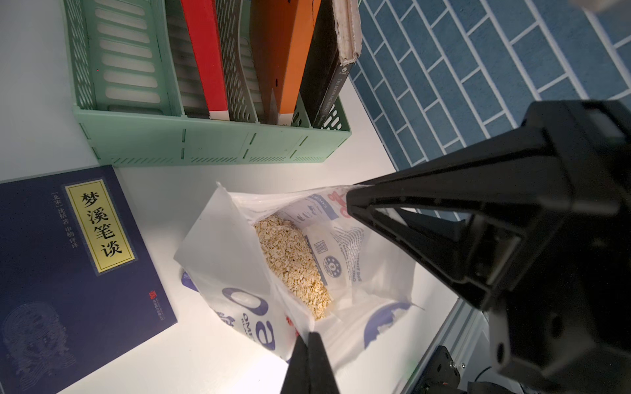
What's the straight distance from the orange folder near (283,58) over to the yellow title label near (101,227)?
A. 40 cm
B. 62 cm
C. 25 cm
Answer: C
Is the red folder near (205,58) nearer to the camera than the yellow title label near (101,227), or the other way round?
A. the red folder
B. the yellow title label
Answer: A
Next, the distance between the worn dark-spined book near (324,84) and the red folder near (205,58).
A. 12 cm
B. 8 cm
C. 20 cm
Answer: A
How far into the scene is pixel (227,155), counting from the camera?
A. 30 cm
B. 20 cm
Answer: A
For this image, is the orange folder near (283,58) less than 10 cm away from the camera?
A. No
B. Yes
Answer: A
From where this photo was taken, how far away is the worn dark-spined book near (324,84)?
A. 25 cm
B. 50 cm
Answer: A
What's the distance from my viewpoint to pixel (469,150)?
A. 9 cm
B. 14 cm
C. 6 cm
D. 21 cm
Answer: A
